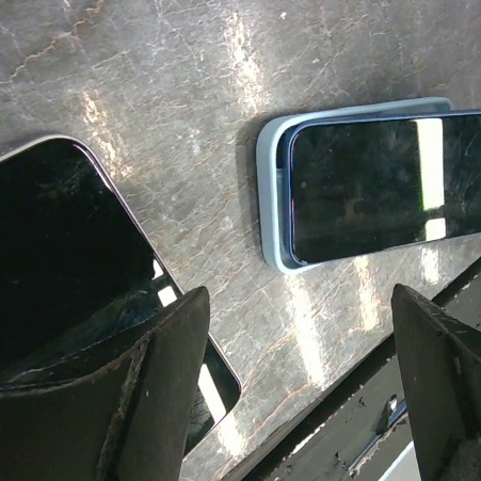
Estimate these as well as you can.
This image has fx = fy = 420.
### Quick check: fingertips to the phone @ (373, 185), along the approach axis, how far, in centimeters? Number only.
7.4

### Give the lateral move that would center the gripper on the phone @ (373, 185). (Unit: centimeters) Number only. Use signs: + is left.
-3.6

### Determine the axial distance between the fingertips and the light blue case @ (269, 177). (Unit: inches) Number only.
2.3

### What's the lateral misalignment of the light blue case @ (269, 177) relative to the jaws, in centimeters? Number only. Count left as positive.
+1.4

